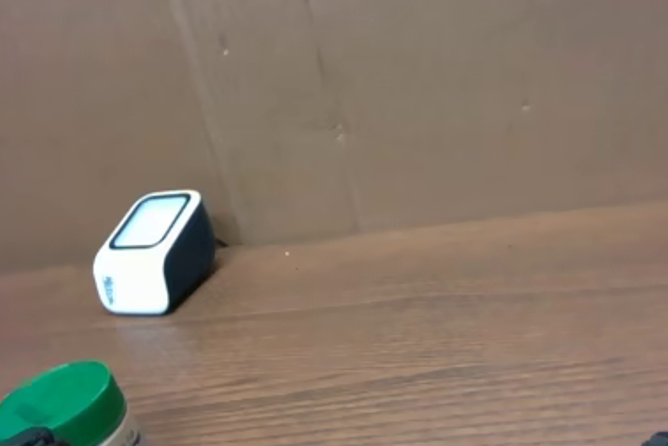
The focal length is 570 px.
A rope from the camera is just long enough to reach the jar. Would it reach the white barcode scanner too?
no
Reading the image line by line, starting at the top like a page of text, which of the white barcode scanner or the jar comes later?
the jar
